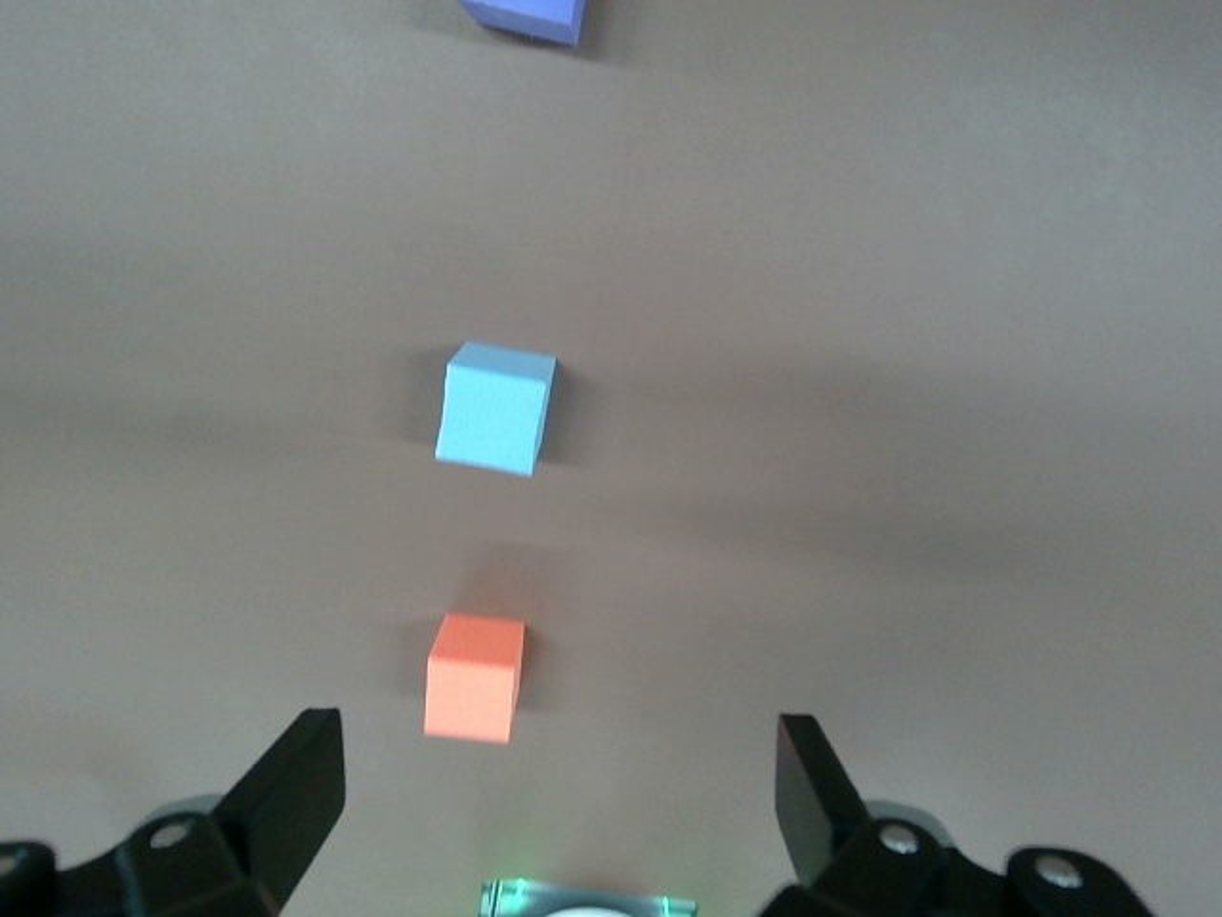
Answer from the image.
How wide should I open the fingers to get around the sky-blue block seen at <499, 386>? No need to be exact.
6cm

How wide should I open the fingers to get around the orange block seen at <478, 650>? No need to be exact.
6cm

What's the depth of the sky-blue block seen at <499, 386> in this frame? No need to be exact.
43cm

